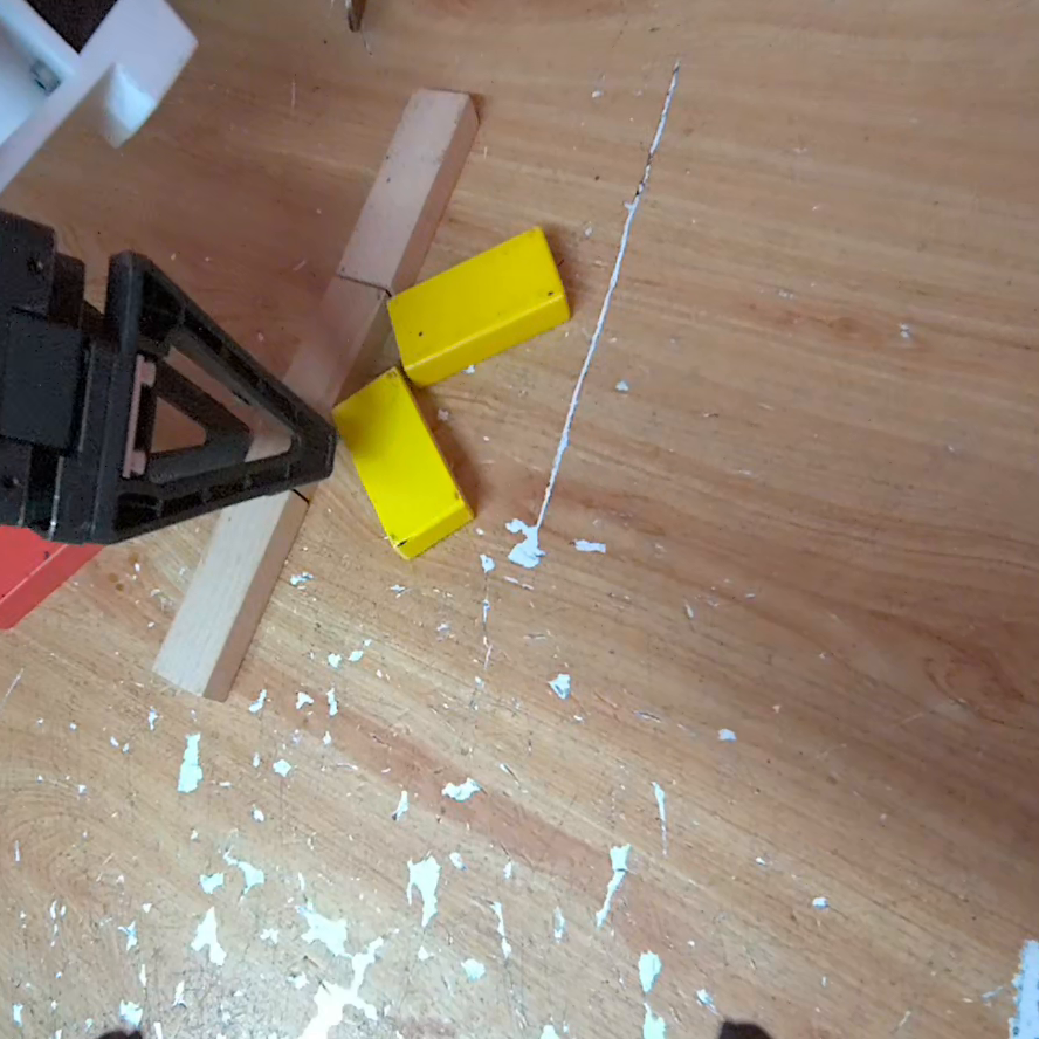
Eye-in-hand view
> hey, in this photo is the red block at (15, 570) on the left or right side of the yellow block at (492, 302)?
left
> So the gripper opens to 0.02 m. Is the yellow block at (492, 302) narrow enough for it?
no
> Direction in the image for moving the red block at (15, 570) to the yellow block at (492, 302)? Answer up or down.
up
